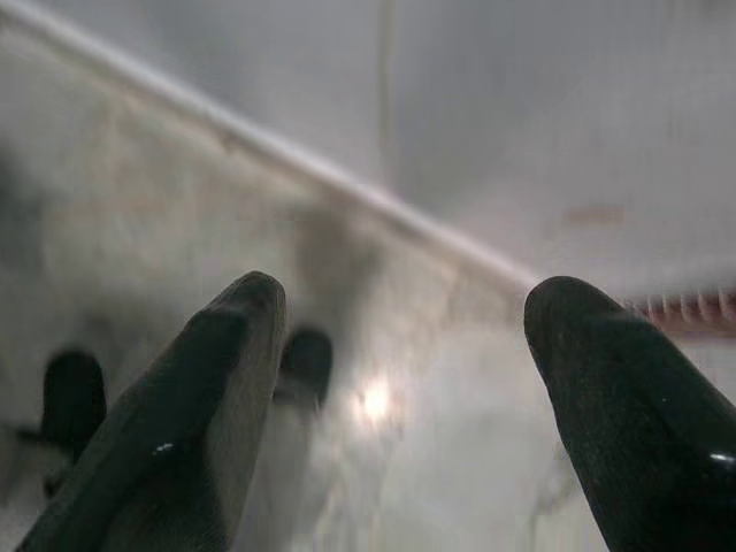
Depth reading at point (572,167)? approx. 324 millimeters
What distance separates point (124,198) from the camera? approx. 624 millimeters
Roughly how far is point (530,123) from point (237,229) in the actual scene? approx. 430 millimeters
